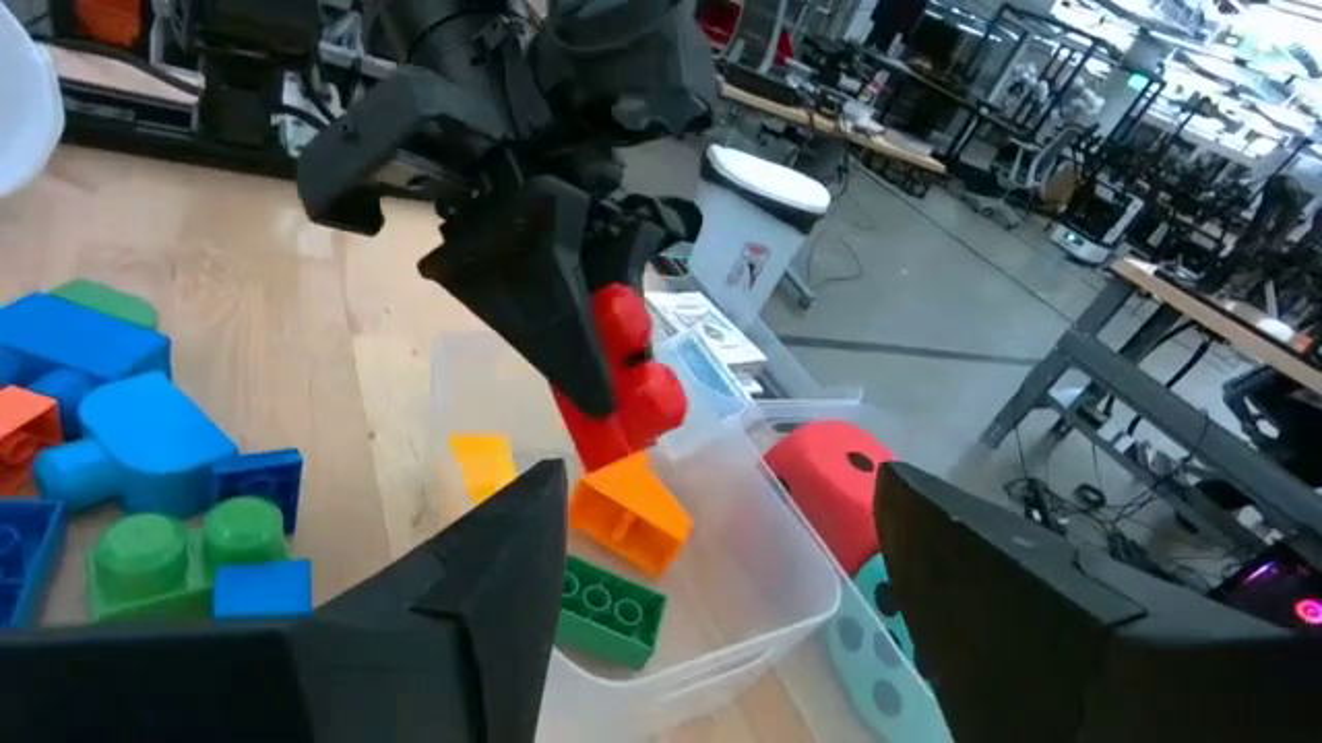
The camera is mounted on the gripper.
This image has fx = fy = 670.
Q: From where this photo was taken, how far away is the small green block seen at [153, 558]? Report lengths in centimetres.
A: 23.7 centimetres
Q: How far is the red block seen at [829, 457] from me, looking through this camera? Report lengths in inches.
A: 14.9 inches
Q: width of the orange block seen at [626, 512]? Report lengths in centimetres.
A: 6.3 centimetres
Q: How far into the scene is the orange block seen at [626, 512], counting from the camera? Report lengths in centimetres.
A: 34.6 centimetres
